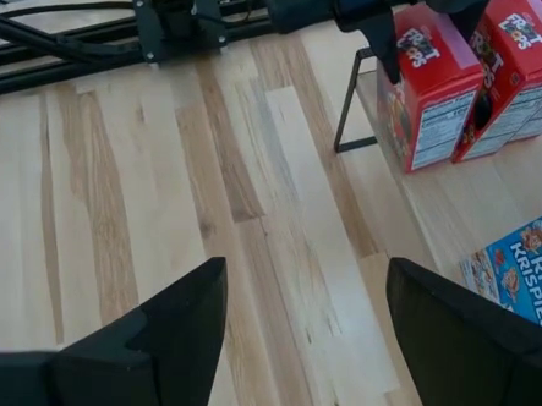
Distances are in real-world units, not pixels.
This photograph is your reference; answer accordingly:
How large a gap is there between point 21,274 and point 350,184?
428 millimetres

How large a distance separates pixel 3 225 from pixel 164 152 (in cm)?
22.6

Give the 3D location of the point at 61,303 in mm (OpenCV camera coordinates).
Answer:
(-249, 120, 467)

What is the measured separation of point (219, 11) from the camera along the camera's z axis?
23.42 inches

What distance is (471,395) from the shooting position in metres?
0.068

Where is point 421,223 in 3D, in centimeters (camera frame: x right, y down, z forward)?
(13.1, 1.8, 34.3)

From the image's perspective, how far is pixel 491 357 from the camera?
62 millimetres

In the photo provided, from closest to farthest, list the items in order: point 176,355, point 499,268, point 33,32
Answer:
point 176,355 → point 499,268 → point 33,32

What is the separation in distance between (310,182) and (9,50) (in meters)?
0.493

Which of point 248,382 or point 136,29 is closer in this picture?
point 248,382

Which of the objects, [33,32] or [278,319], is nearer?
[278,319]

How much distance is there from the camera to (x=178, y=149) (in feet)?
1.789

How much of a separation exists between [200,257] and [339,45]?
385 mm

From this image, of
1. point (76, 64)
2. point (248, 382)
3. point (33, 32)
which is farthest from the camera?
point (76, 64)

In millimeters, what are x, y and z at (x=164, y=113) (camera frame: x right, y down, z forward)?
(-152, -129, 569)

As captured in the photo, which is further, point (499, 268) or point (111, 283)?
point (111, 283)

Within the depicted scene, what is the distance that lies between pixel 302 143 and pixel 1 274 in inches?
16.38

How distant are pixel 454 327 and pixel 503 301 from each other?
0.243 metres

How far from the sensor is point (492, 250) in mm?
279

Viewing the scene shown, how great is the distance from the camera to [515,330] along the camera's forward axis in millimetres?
65

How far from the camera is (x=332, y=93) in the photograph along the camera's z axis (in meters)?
0.577

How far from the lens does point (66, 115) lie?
56.9cm

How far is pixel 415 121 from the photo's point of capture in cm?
27.4
